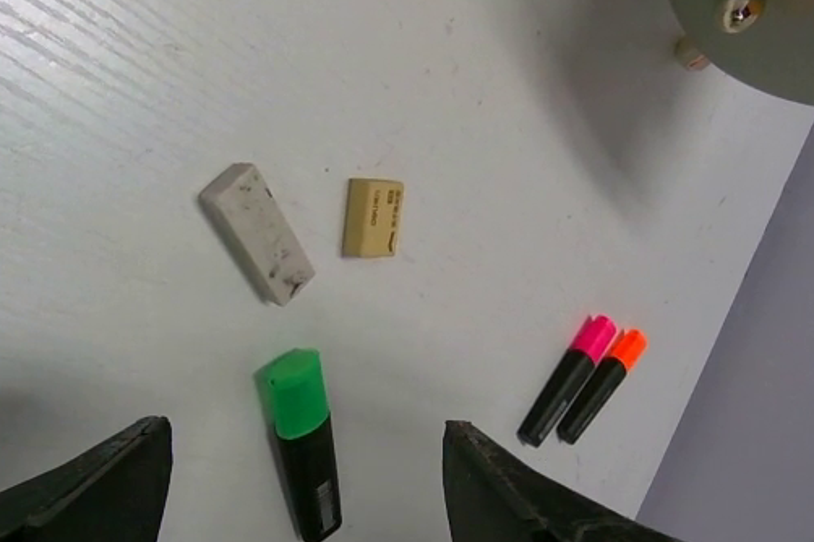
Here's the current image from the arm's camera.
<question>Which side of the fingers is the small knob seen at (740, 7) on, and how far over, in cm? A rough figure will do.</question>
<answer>About 21 cm to the right.</answer>
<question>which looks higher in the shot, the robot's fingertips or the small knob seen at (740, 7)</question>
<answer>The small knob seen at (740, 7) is higher in the shot.</answer>
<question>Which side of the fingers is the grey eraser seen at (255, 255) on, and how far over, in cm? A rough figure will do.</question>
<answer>About 2 cm to the left.</answer>
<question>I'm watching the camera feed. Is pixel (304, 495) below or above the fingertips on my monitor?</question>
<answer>In the shot, pixel (304, 495) is below the fingertips.</answer>
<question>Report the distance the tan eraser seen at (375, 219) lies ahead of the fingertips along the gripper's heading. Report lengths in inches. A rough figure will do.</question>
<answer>Looks like 5 in.</answer>
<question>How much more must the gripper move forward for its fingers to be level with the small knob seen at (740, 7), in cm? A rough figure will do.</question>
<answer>Around 26 cm forward.</answer>
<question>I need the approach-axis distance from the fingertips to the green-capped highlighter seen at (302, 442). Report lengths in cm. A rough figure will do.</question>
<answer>Approx. 7 cm.</answer>
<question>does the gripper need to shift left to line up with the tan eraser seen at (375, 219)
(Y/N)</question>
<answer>N</answer>
